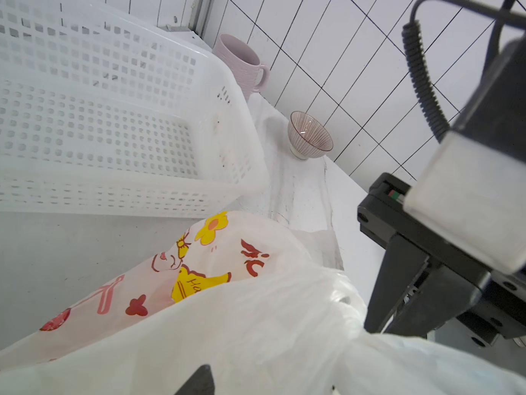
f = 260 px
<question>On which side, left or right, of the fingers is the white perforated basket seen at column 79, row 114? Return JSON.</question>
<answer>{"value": "left"}</answer>
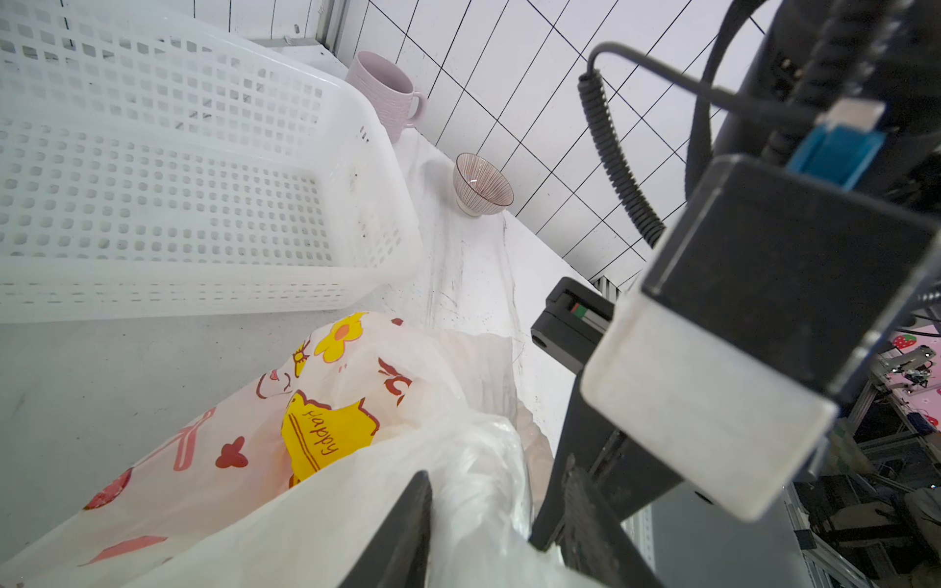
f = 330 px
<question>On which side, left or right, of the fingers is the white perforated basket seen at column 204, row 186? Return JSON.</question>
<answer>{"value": "left"}</answer>
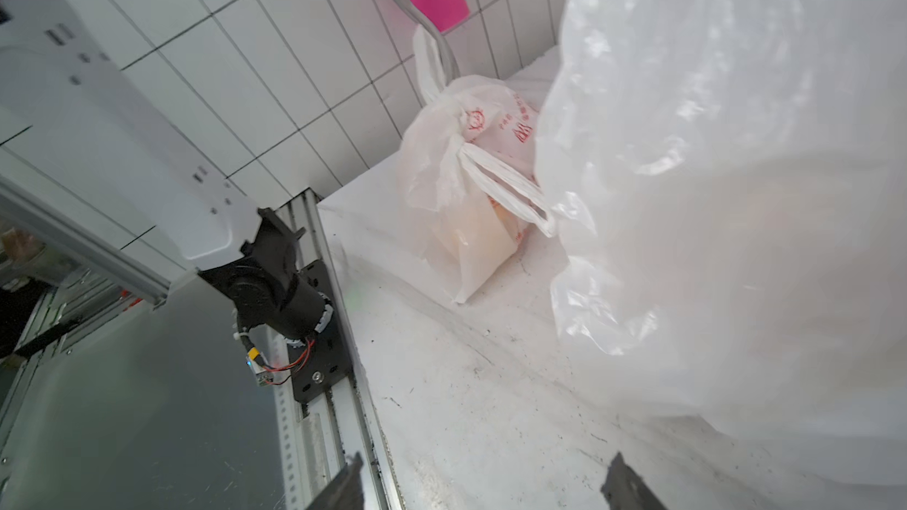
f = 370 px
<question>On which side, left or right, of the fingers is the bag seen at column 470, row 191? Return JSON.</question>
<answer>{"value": "left"}</answer>
